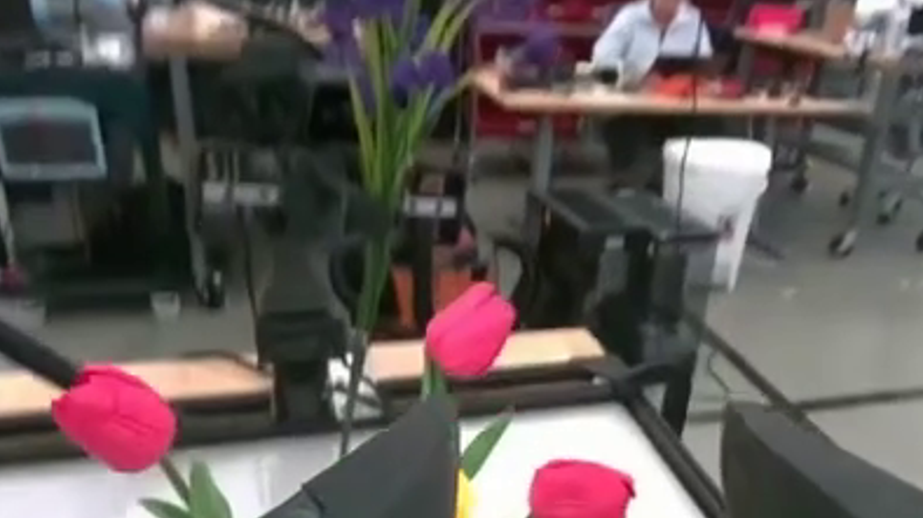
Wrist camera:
Query: Suppose the robot wants the pink-red tulip near (111, 411) dead centre in its view. Should it rotate the camera left or right?
Result: Left.
Query: When the wrist drifts right in the image from above the pink tulip near (469, 326), is it going away from or toward the pink-red tulip near (111, 411)?
Result: Away from.
Query: If the picture loses rows of pixels from its top, does the pink tulip near (469, 326) outlast the pink-red tulip near (111, 411)?
Result: No.
